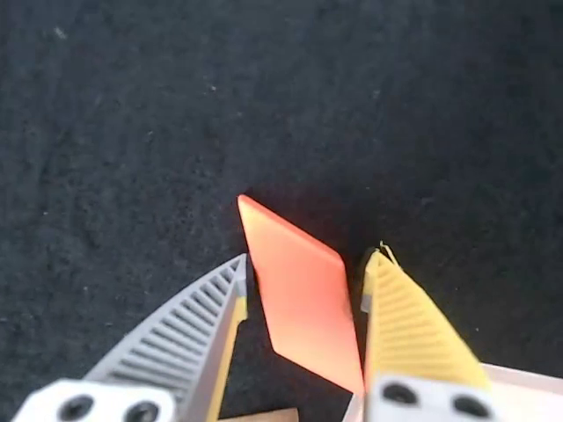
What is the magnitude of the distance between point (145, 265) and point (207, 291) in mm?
19

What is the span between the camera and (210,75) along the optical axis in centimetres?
9.4

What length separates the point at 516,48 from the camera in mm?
96

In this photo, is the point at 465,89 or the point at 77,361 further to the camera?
the point at 77,361

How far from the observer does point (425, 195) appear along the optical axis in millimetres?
107

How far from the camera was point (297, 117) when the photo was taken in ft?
0.323

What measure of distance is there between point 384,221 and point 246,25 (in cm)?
6.1

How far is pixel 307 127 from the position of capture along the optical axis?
0.099 metres

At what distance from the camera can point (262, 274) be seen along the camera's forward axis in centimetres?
11.0

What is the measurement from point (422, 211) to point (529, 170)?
2.9cm

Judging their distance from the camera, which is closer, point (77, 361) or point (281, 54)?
point (281, 54)

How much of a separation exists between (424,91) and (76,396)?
0.322 feet

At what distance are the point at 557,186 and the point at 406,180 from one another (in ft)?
0.136

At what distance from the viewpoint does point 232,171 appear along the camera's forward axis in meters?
0.102

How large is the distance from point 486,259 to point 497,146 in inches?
1.28

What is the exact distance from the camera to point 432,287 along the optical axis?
11.7 centimetres

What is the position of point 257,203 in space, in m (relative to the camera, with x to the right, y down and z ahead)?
(-0.004, -0.001, 0.106)

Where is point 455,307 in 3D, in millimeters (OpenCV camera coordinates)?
(54, 30, 119)

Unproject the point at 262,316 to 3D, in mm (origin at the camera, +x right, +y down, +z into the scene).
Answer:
(-3, 33, 118)

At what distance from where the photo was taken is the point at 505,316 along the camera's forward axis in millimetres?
121
